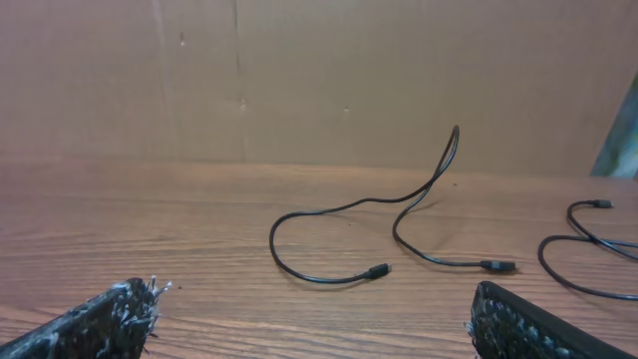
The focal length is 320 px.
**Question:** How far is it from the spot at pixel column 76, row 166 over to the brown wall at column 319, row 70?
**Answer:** Approx. 50.3 centimeters.

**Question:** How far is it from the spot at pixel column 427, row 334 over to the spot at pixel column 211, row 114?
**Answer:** Approx. 51.1 centimeters.

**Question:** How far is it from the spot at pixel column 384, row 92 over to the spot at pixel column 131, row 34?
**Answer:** Approx. 45.7 centimeters.

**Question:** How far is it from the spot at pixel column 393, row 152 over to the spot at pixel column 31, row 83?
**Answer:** Approx. 70.2 centimeters.

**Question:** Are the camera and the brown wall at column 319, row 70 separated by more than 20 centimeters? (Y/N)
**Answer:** Y.

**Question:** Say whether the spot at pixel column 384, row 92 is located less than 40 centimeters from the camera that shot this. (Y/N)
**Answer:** N.

